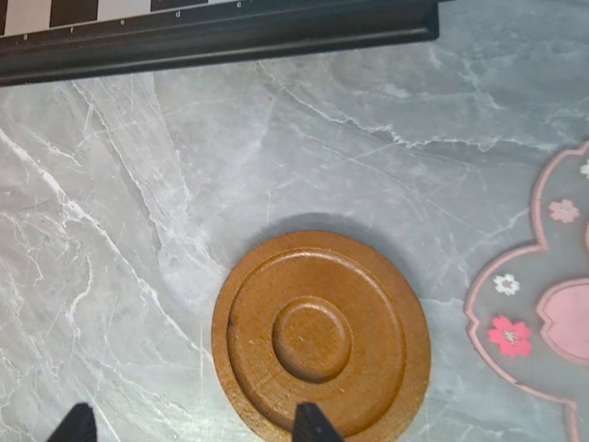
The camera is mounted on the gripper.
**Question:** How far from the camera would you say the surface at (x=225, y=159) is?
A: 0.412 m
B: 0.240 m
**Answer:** B

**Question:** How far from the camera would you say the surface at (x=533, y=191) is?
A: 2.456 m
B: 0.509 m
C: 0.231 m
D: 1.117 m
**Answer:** C

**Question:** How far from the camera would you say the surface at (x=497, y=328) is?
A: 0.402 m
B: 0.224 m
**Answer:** B

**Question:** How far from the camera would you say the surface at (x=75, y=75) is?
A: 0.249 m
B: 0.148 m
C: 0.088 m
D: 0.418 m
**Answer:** A

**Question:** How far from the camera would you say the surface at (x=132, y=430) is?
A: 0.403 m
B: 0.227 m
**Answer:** B

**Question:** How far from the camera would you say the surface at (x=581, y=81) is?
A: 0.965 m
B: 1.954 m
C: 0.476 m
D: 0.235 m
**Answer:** D

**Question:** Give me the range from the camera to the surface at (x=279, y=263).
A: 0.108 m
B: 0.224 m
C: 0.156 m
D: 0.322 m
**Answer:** B

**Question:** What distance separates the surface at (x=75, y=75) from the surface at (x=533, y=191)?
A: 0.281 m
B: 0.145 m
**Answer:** A

